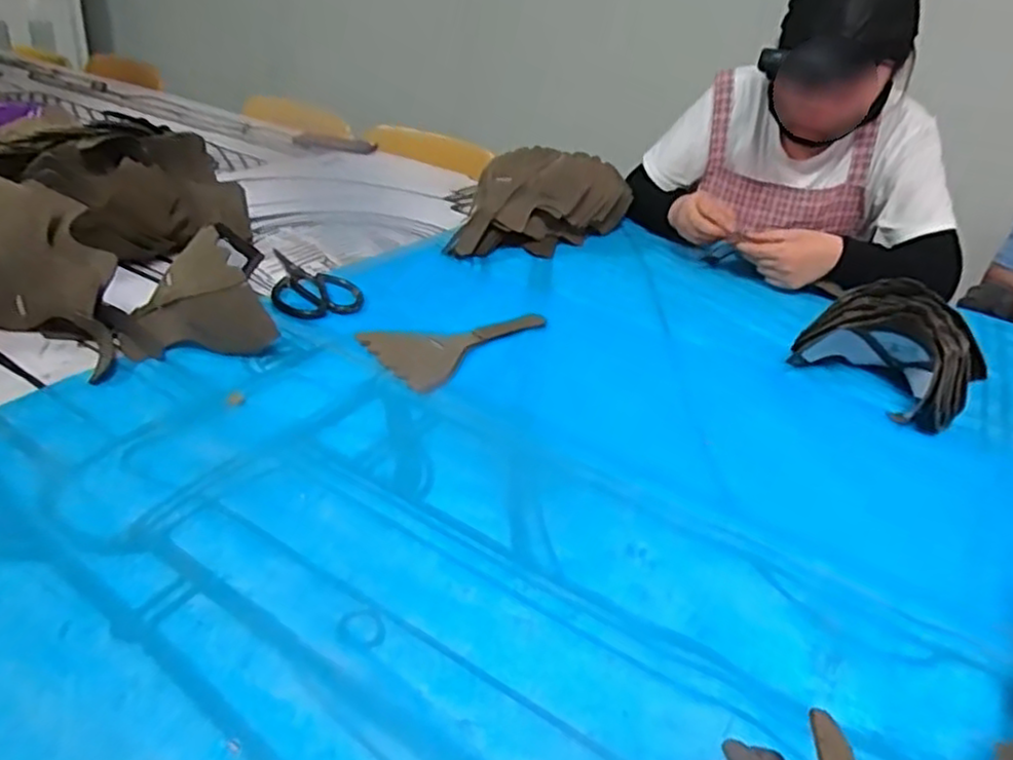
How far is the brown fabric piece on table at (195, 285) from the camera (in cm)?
68.7
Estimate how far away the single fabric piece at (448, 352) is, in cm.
76.3
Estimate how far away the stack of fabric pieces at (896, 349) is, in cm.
72.1
